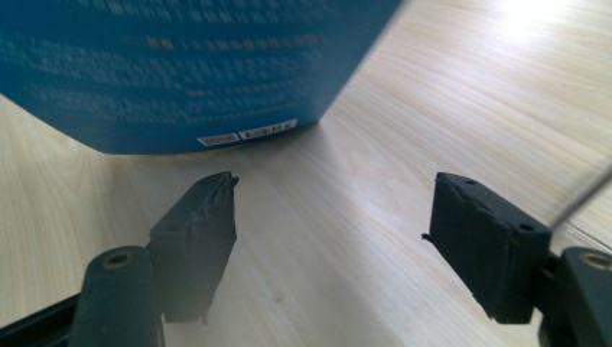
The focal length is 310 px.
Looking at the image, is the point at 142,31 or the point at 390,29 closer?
the point at 142,31

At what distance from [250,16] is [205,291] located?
110 mm

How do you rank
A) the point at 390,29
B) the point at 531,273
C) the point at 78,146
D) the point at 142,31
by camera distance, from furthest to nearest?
the point at 390,29 → the point at 78,146 → the point at 142,31 → the point at 531,273

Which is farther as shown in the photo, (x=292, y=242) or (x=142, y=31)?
(x=292, y=242)

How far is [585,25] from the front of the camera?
11.56 inches

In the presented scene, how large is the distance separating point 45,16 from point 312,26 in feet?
0.351

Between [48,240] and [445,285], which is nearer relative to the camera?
[445,285]

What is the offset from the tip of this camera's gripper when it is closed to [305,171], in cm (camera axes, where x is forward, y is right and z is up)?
(11.2, -0.9, 0.8)

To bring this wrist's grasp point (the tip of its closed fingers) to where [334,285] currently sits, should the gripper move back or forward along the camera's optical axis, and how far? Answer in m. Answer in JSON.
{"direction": "forward", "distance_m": 0.058}

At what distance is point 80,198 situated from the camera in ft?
0.778

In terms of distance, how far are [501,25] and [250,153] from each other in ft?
0.929

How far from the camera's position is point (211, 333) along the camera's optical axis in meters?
0.163

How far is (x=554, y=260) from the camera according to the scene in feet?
0.223

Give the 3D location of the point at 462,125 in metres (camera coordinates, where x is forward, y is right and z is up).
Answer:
(0.233, 0.117, 0.036)

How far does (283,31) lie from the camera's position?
0.143 metres

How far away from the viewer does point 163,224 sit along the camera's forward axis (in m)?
0.070

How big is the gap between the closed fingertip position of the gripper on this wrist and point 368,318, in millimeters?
84

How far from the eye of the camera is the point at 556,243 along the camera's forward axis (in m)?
0.168

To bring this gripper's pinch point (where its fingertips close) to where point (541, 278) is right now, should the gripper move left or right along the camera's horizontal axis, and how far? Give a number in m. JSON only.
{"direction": "right", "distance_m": 0.042}

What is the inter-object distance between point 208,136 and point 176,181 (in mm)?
47

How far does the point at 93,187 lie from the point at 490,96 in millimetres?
321

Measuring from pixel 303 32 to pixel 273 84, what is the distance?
0.040 m

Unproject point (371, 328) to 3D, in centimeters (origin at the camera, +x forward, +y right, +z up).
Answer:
(15.4, 3.3, -7.7)

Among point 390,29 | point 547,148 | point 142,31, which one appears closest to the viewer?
point 142,31

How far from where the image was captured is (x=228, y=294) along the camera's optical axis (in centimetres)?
17.5

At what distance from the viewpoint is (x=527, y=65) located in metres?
0.267

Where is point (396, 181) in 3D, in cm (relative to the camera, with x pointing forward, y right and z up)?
(20.8, 6.0, -0.6)
